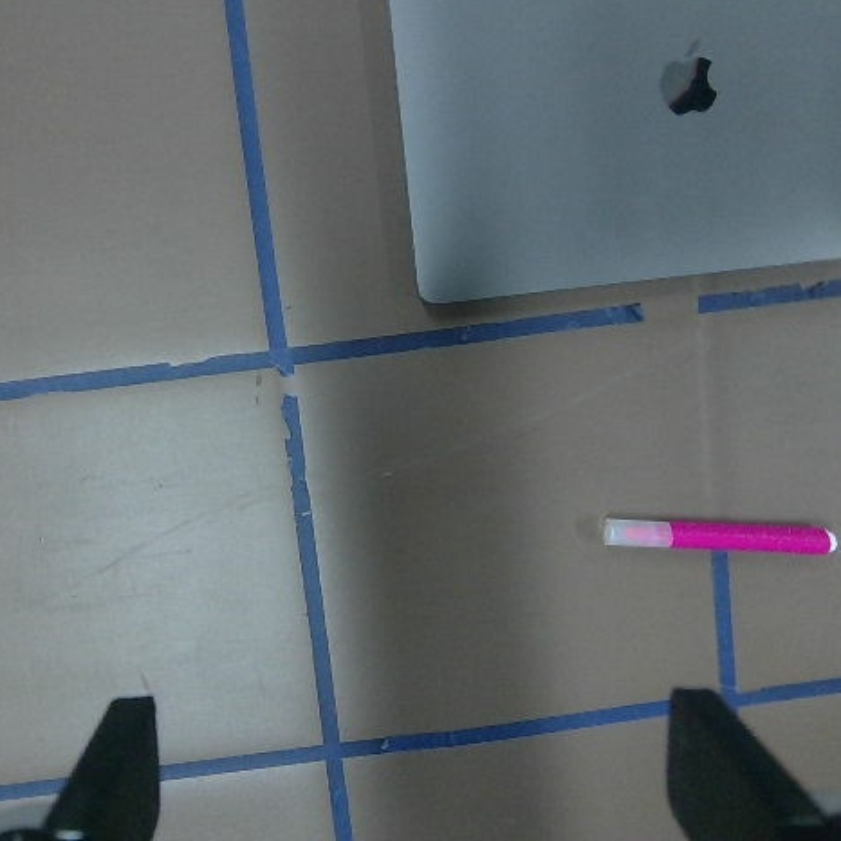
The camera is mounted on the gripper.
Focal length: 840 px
**Give the straight-line distance between the pen located at (719, 538) and the tool tip.
(1) 174 mm
(2) 378 mm
(3) 820 mm
(4) 80 mm**
(2)

